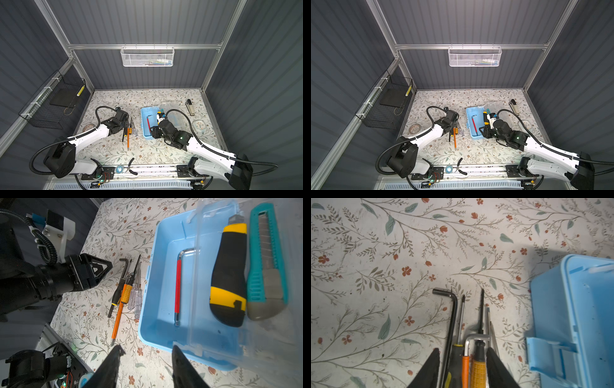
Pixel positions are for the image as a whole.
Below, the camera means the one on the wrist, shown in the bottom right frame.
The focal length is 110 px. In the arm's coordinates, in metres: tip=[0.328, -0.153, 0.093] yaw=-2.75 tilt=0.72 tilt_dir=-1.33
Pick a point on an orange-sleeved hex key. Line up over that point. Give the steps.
Orange-sleeved hex key: at (465, 369)
Spot straight below the gripper: (455, 340)
Error right in the picture ≈ 0.015 m
Error up in the picture ≈ -0.035 m
Picture right, in the arm's axes = (cos(yaw), sin(yaw)) = (cos(-2.75), sin(-2.75)) = (-0.924, -0.382)
Picture up, in the arm's axes = (-sin(yaw), cos(yaw)) = (0.382, -0.924)
Move = error right × picture right + error up × picture up = 0.015 × (-0.924, -0.382) + (-0.035) × (0.382, -0.924) = (-0.027, 0.027) m
Goal = tip + move = (0.328, -0.153) + (-0.027, 0.027) = (0.301, -0.126) m
Distance to move = √((-0.027)² + 0.027²) = 0.038 m
Lined up to begin with (within 0.02 m)? 0.038 ≥ 0.02, so no
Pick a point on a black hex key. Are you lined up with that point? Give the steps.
Black hex key: at (453, 309)
Spot straight below the gripper: (455, 340)
Error right in the picture ≈ -0.003 m
Error up in the picture ≈ 0.046 m
Picture right, in the arm's axes = (cos(yaw), sin(yaw)) = (cos(-2.75), sin(-2.75)) = (-0.924, -0.382)
Picture up, in the arm's axes = (-sin(yaw), cos(yaw)) = (0.382, -0.924)
Move = error right × picture right + error up × picture up = -0.003 × (-0.924, -0.382) + 0.046 × (0.382, -0.924) = (0.020, -0.041) m
Goal = tip + move = (0.328, -0.153) + (0.020, -0.041) = (0.348, -0.194) m
Distance to move = √(0.020² + (-0.041)²) = 0.046 m
Lined up (within 0.02 m)? 0.046 ≥ 0.02, so no
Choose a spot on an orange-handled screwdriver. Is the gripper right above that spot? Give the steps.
Orange-handled screwdriver: at (478, 371)
Spot straight below the gripper: (455, 340)
Error right in the picture ≈ 0.031 m
Error up in the picture ≈ -0.037 m
Picture right, in the arm's axes = (cos(yaw), sin(yaw)) = (cos(-2.75), sin(-2.75)) = (-0.924, -0.382)
Picture up, in the arm's axes = (-sin(yaw), cos(yaw)) = (0.382, -0.924)
Move = error right × picture right + error up × picture up = 0.031 × (-0.924, -0.382) + (-0.037) × (0.382, -0.924) = (-0.043, 0.022) m
Goal = tip + move = (0.328, -0.153) + (-0.043, 0.022) = (0.285, -0.131) m
Distance to move = √((-0.043)² + 0.022²) = 0.048 m
Lined up (within 0.02 m)? 0.048 ≥ 0.02, so no
